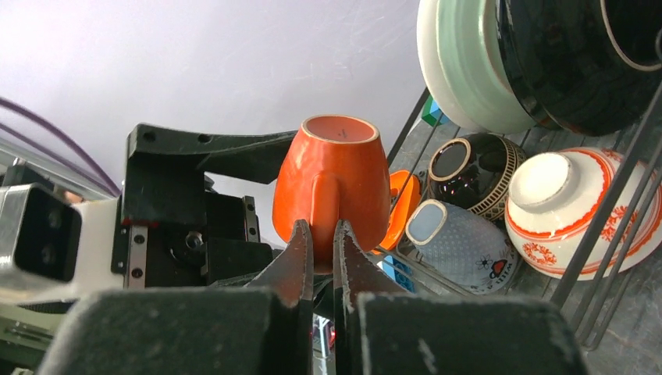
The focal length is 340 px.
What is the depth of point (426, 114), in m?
0.552
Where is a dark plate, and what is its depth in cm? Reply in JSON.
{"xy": [582, 83], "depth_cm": 23.1}
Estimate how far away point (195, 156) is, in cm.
21.9
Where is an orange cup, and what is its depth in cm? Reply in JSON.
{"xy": [332, 183], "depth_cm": 14.8}
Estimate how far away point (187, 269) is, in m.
0.206
